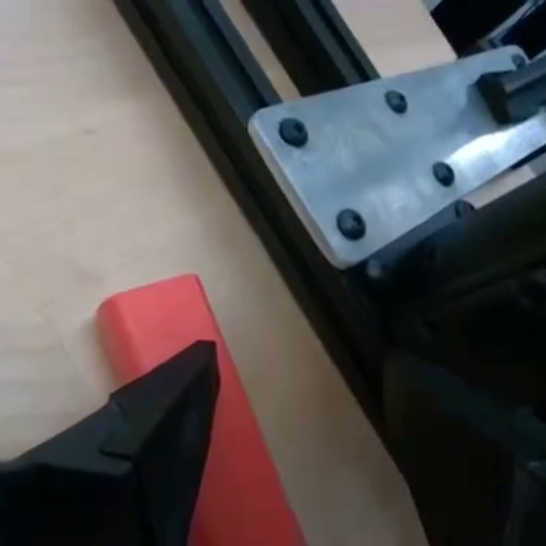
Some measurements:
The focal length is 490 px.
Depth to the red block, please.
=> 10.1 cm
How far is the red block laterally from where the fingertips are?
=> left: 3.0 cm
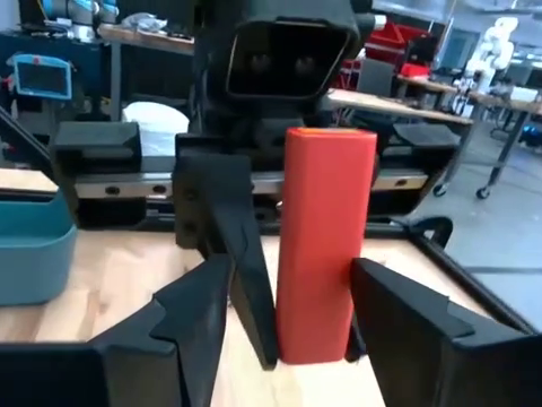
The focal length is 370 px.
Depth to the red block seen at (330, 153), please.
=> 10.0 cm
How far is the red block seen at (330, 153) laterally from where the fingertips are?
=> right: 1.2 cm
